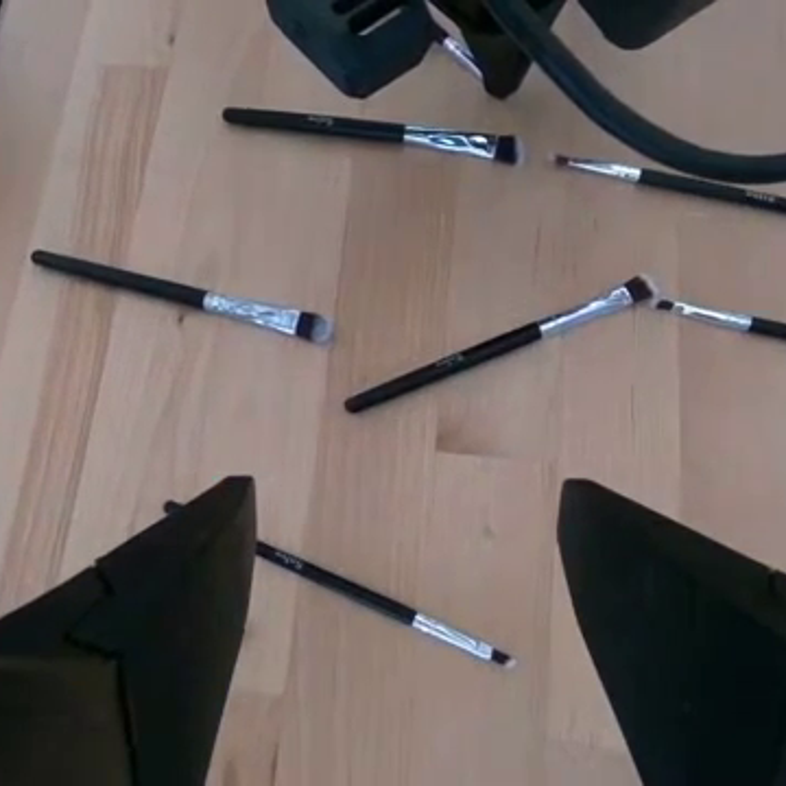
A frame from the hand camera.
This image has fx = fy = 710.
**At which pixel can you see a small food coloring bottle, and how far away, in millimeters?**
I don't see the small food coloring bottle anywhere in the frame.

